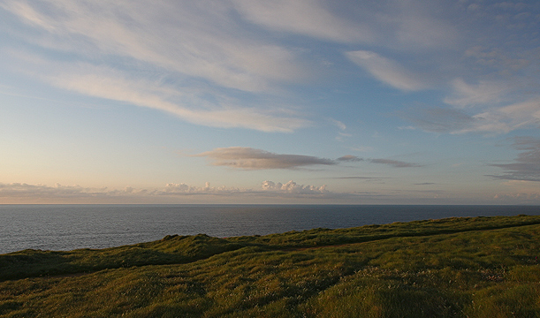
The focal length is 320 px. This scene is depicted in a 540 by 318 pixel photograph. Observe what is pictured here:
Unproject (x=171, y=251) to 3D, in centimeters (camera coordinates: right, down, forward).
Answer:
(-1092, 1033, 3526)

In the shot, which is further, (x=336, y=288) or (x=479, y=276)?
(x=479, y=276)

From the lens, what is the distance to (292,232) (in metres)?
53.8

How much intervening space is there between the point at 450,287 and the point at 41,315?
1557cm

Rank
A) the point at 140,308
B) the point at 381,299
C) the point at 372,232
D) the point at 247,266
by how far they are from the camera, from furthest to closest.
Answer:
the point at 372,232 > the point at 247,266 > the point at 140,308 > the point at 381,299

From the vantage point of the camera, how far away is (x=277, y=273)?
17537mm

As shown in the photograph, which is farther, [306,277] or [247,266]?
[247,266]

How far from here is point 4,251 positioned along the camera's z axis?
74245 millimetres

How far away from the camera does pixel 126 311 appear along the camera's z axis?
1172cm

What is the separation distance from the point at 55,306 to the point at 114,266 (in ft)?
51.7

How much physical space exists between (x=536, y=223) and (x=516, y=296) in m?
50.3

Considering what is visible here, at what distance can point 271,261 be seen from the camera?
22.1 m

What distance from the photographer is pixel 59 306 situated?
1307 cm

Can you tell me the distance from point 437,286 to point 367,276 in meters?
2.68

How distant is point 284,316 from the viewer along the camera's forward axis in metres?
10.1

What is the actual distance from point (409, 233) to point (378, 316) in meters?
41.0

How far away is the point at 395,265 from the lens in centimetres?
1888

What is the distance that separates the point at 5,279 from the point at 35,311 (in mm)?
15018

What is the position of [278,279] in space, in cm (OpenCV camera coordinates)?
(37, 584, 1554)

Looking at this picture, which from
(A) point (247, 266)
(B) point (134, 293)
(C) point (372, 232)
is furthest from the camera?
(C) point (372, 232)

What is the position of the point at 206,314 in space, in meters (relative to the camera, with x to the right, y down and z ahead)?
(-2.22, 5.37, 11.04)

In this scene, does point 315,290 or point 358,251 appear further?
point 358,251

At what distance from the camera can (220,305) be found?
12114mm
